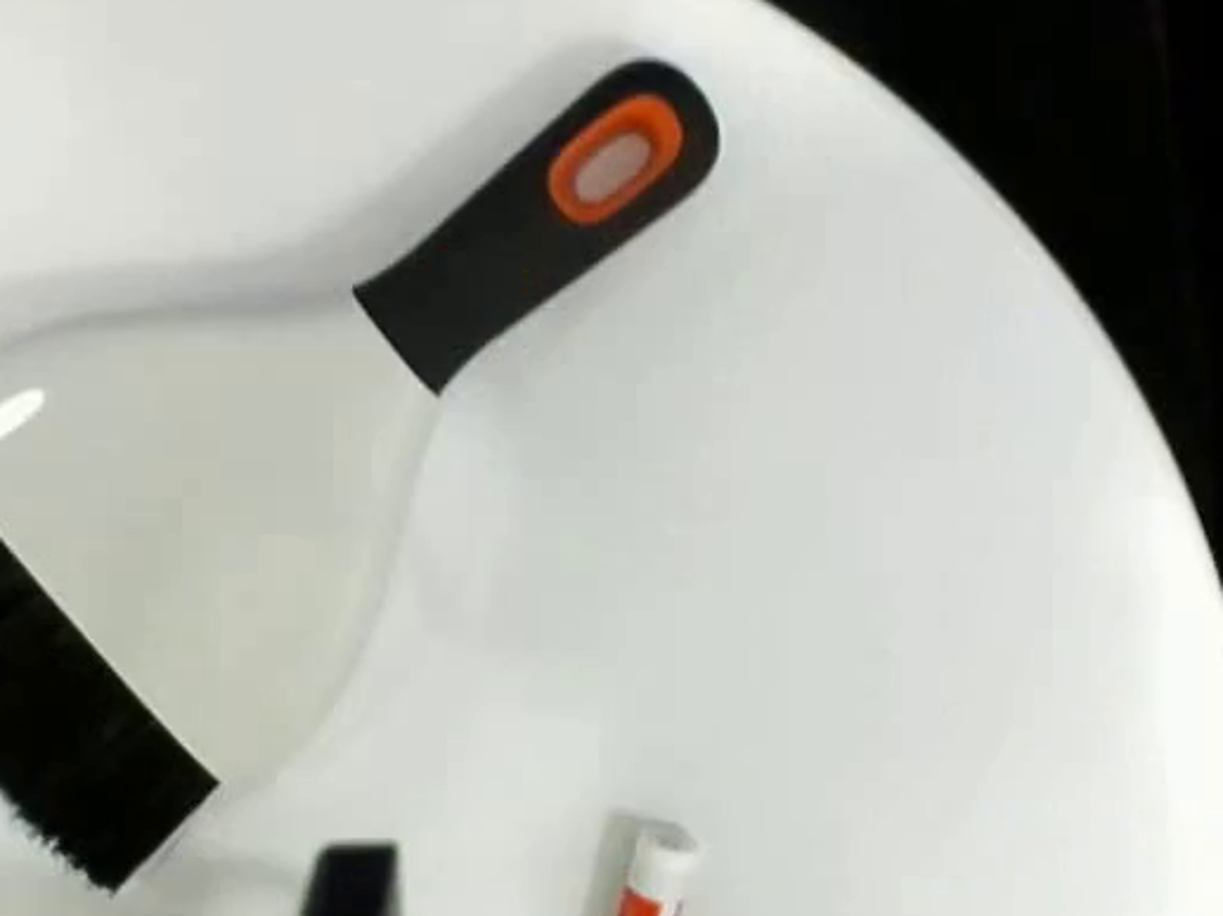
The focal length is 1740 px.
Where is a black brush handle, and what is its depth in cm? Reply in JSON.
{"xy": [571, 200], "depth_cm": 44.2}
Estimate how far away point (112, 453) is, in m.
0.494
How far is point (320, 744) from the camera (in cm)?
52.8
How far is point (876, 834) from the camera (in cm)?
51.7
